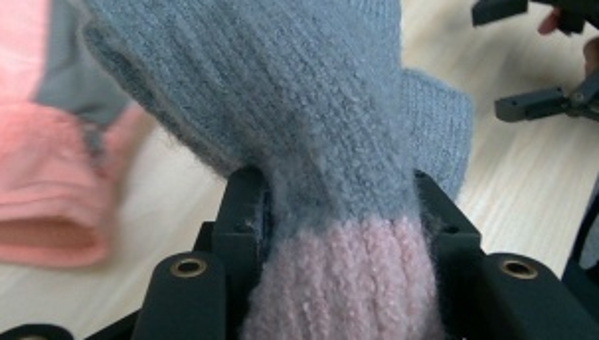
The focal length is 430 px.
So how far away from us is the spot at pixel column 115, row 248 in this picture in cm? Digits only. 23.2
how far away is the spot at pixel column 528, row 159 from the camera in this shot
[cm] Digits only. 34.2
I'd like the distance from the camera to the spot at pixel column 392, row 271. [cm] Digits only. 7.2
Could you estimate how far the spot at pixel column 180, row 149 is from the camera in cm? Digits only. 26.4
how far between the spot at pixel column 115, row 248 and the spot at pixel column 180, row 149
[cm] Digits only. 7.0
